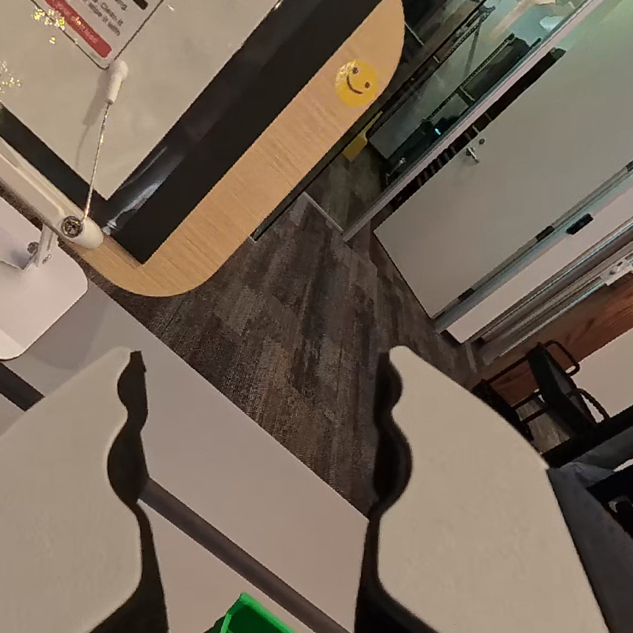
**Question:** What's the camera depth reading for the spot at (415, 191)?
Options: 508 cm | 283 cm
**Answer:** 508 cm

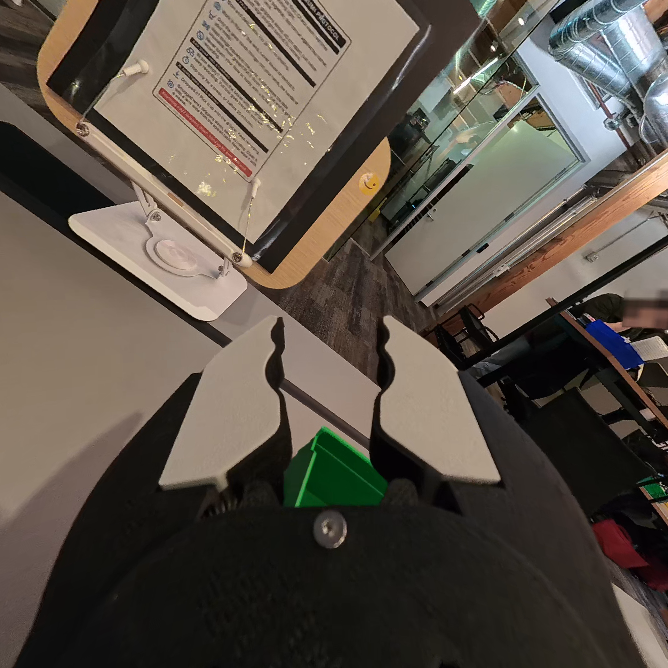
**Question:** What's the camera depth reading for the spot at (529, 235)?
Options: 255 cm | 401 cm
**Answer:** 401 cm

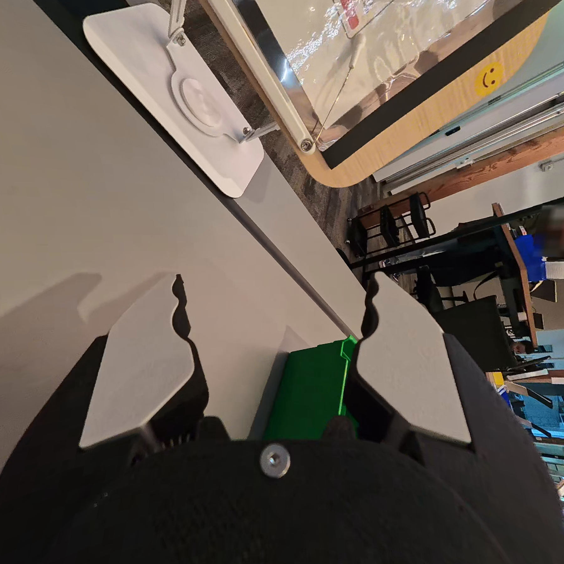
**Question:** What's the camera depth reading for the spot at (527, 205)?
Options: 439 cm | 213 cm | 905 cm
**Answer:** 439 cm

